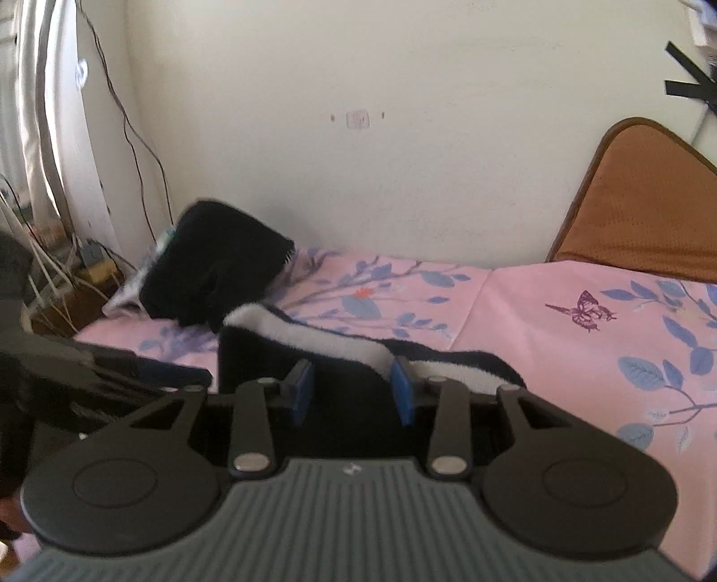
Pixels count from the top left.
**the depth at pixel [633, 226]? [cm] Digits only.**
28.9

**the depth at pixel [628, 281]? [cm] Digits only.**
29.1

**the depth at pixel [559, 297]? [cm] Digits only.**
31.0

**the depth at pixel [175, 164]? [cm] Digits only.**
65.4

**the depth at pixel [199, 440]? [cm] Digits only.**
7.0

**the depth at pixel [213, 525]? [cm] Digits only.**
4.2

